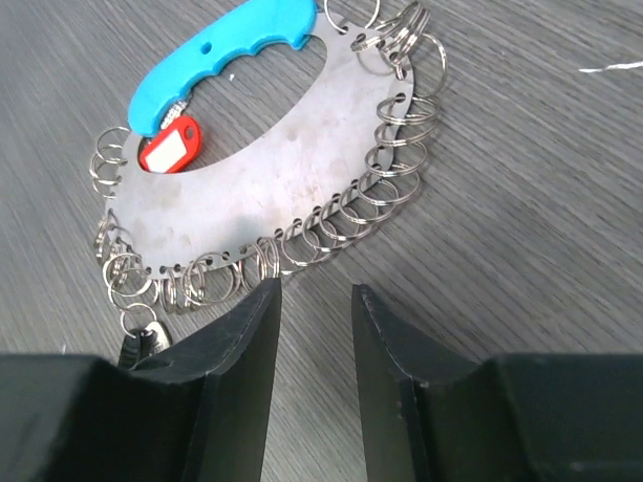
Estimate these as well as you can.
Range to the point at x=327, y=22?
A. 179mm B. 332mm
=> A
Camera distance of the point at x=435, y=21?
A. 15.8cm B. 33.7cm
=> A
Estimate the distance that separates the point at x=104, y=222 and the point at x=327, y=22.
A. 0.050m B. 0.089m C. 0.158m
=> C
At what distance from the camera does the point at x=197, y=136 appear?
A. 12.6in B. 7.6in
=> B
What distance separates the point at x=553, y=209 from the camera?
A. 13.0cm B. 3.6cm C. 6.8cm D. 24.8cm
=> A
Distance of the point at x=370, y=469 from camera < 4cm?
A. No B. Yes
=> A
